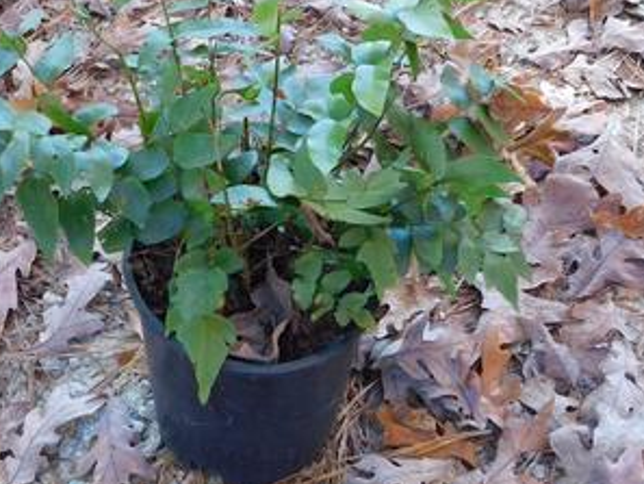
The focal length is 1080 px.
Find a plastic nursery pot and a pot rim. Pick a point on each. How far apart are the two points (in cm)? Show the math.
Plastic nursery pot: pixel (243, 404), depth ≈ 80.2 cm
Pot rim: pixel (230, 359), depth ≈ 78.2 cm
Gap across the image ≈ 3.9 cm
Depth gap = 80.2 - 78.2 = 2.0 cm
Total distance = √(gap across the image² + depth gap²) = √(3.9² + 2.0²) = 4.4 cm
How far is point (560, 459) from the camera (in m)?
0.900
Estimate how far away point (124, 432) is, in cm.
92.3
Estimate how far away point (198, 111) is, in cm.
66.9
